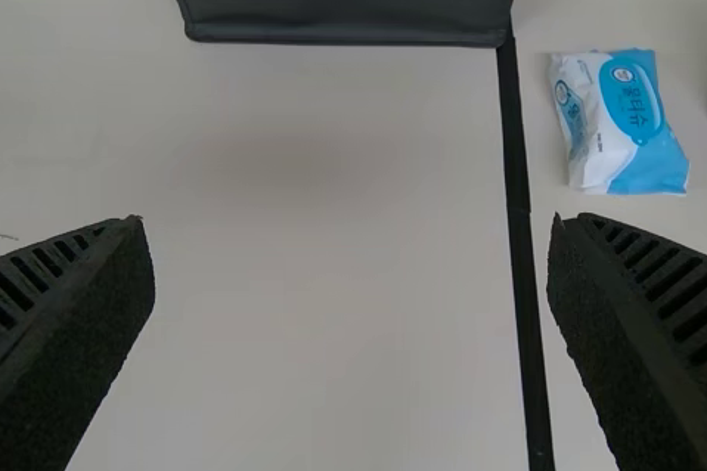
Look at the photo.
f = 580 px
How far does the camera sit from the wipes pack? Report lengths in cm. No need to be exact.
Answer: 44
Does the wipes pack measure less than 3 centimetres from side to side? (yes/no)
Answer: No.
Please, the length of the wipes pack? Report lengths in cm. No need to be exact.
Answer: 12
